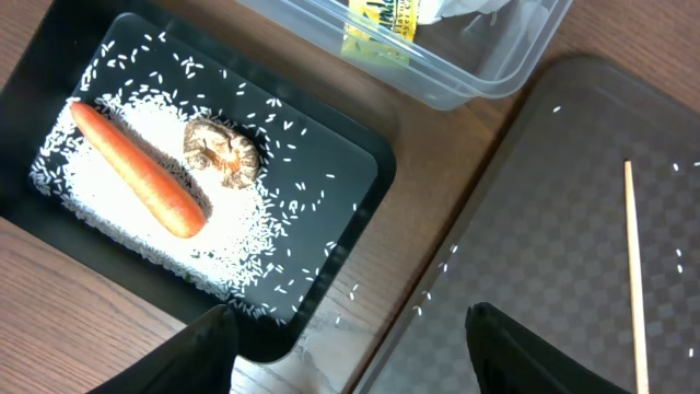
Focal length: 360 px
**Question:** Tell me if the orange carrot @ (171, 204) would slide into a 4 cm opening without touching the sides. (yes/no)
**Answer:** Yes

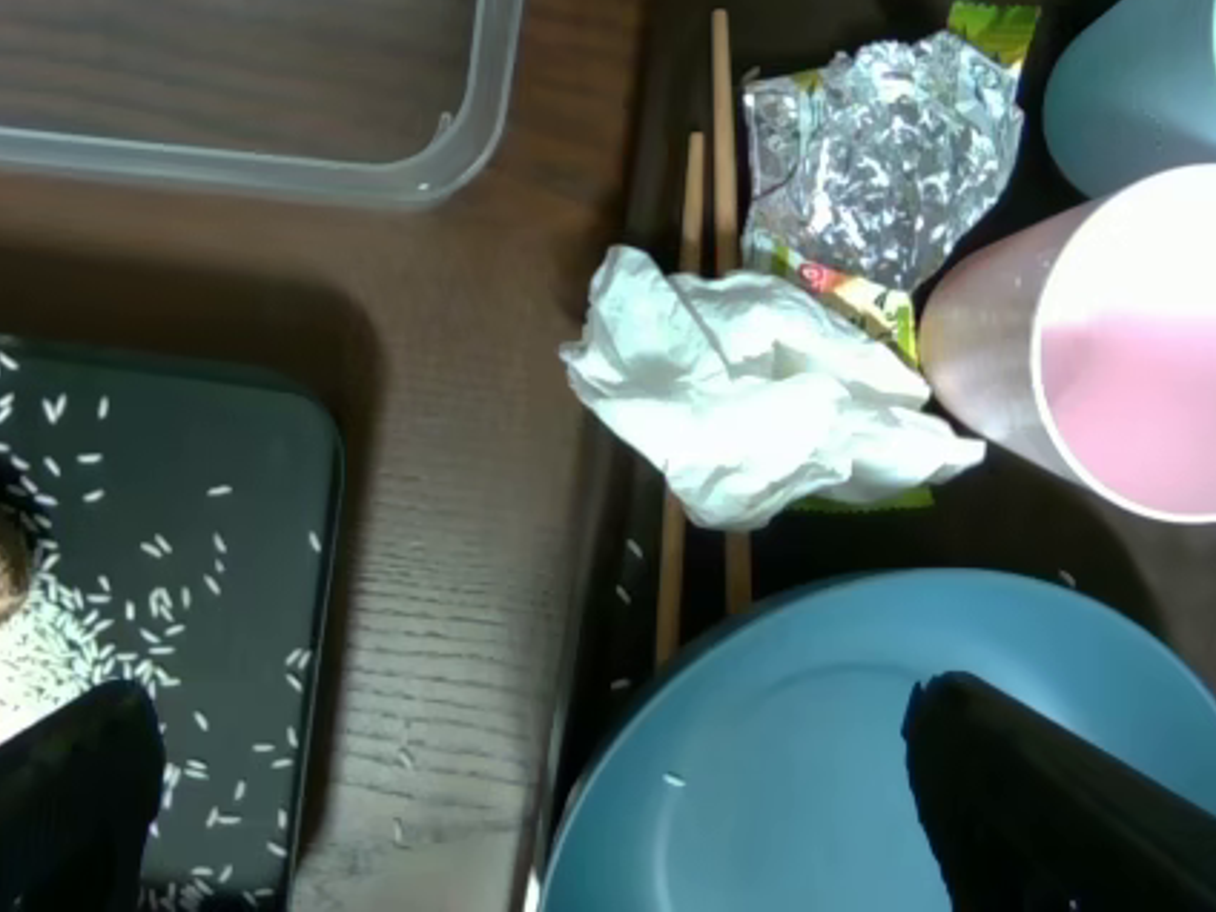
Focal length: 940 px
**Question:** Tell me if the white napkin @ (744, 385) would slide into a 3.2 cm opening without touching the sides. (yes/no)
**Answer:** No

